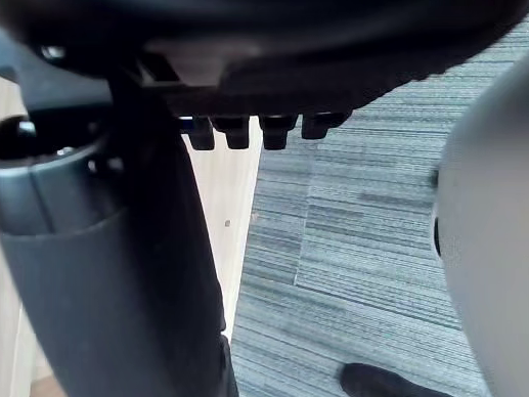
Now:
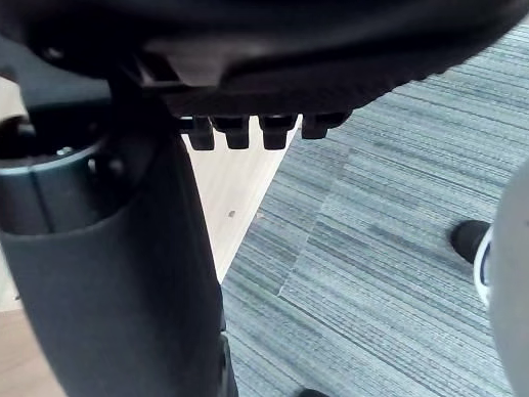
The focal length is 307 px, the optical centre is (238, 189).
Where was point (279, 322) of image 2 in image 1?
[303, 309]
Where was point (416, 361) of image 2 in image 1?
[440, 307]
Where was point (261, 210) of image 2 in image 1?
[255, 210]
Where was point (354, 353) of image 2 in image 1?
[380, 317]
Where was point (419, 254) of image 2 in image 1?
[411, 207]
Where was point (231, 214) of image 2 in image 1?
[227, 223]
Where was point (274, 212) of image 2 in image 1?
[267, 208]
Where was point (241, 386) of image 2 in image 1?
[286, 379]
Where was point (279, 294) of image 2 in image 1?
[295, 283]
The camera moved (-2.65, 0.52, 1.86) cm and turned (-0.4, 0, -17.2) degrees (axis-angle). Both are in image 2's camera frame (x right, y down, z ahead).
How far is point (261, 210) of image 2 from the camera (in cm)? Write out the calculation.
Match in image 1: (255, 210)
Lens distortion: small
With the camera's turn undone = (255, 210) rotated by (0.4, 0, 17.2) degrees = (248, 212)
Disparity in x = 248 - 261 = -13 px
Pixels from centre = 248 - 238 = 10 px
Depth = (focal length * move right - pixels from centre * move ahead) / disparity = (307 * (-2.65) - 10 * 1.86) / (-13) = (-813.55 - 18.6) / (-13) = -832.15 / (-13) = 64.0 cm
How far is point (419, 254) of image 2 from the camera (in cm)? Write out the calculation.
Match in image 1: (411, 207)
Lens distortion: small
With the camera's turn undone = (411, 207) rotated by (0.4, 0, 17.2) degrees = (398, 255)
Disparity in x = 398 - 419 = -21 px
Pixels from centre = 398 - 238 = 160 px
Depth = (focal length * move right - pixels from centre * move ahead) / disparity = (307 * (-2.65) - 160 * 1.86) / (-21) = (-813.55 - 297.6) / (-21) = -1111.15 / (-21) = 52.9 cm
